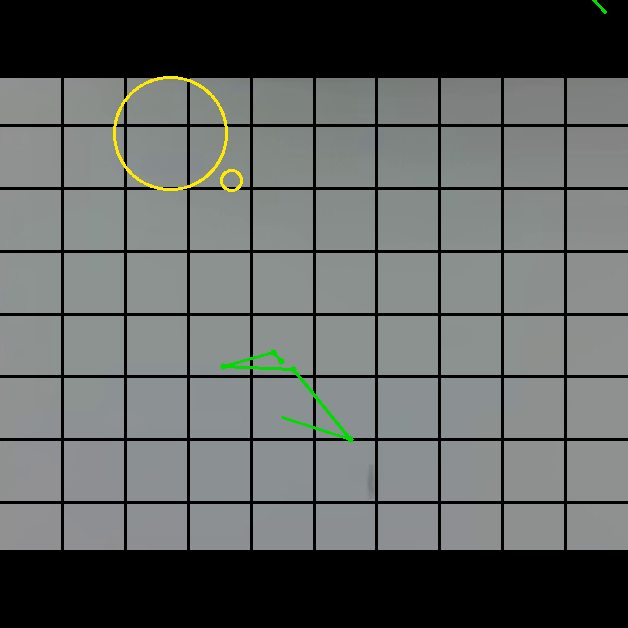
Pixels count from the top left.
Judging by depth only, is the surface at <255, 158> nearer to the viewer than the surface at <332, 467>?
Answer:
no
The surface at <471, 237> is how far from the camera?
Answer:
49.6 cm
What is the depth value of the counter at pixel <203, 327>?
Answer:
46.3 cm
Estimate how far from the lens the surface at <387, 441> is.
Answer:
44.1 cm
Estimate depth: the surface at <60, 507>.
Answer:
41.6 cm
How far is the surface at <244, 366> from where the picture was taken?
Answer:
45.4 cm
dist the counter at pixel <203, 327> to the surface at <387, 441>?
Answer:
7.6 cm
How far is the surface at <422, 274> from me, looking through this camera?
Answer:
48.4 cm
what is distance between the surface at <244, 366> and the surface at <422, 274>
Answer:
7.7 cm
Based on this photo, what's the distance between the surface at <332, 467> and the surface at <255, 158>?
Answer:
13.8 cm
